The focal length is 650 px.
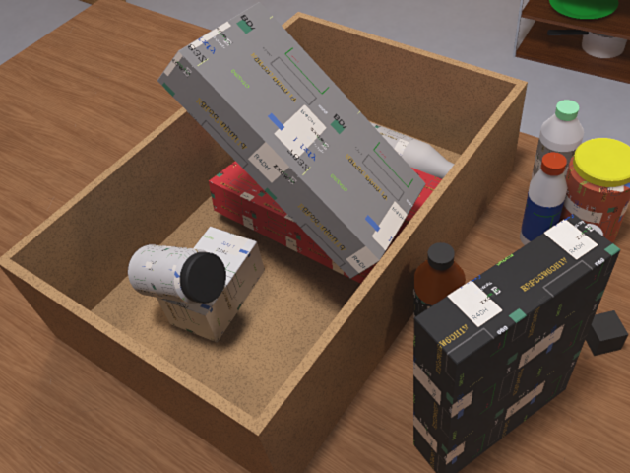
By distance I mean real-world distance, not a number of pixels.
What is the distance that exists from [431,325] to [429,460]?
0.850 feet

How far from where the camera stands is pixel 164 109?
1211mm

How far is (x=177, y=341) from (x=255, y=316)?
4.24 inches

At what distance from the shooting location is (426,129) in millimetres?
1051

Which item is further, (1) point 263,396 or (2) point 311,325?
(2) point 311,325

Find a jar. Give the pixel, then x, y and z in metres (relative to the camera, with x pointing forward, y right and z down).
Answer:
[600,183], at (0.794, 0.359, -0.066)

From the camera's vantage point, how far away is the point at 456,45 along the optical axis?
2.707 m

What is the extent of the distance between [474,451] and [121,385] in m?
0.450

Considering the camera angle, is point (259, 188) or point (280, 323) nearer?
point (280, 323)

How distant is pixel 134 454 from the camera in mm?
783

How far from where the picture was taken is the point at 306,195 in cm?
70.4

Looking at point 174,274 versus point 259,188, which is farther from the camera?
point 259,188

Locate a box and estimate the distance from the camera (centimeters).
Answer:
(296, 136), 72.0 centimeters

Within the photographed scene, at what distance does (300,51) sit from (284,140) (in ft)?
0.495

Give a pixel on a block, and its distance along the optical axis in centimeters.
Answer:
[606,333], 77.0 centimeters

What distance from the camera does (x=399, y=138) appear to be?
997mm

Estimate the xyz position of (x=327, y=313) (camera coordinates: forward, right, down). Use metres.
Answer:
(0.876, 0.017, 0.105)

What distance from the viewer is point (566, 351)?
666 millimetres

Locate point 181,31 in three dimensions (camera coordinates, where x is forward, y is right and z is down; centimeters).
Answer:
(137.9, -28.1, -43.3)

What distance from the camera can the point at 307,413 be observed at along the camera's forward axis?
0.683 metres
